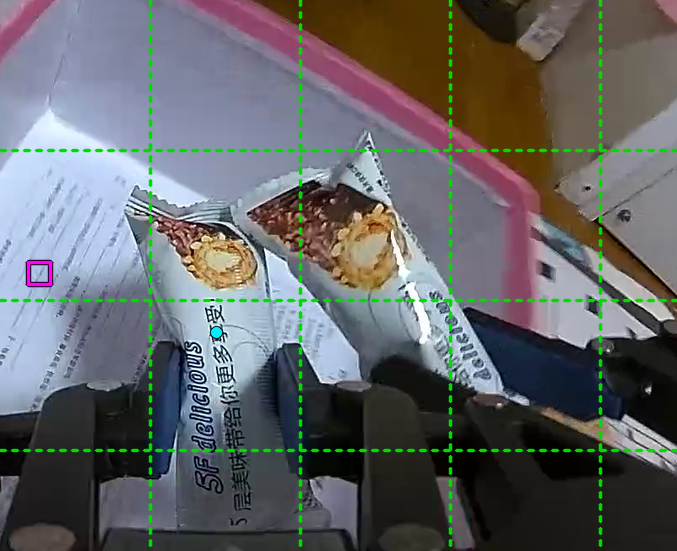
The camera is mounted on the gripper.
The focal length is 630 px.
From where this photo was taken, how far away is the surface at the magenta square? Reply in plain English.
Its depth is about 232 mm.
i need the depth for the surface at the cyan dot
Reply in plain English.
Its depth is about 145 mm.
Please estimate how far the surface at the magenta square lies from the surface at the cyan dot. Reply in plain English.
About 126 mm apart.
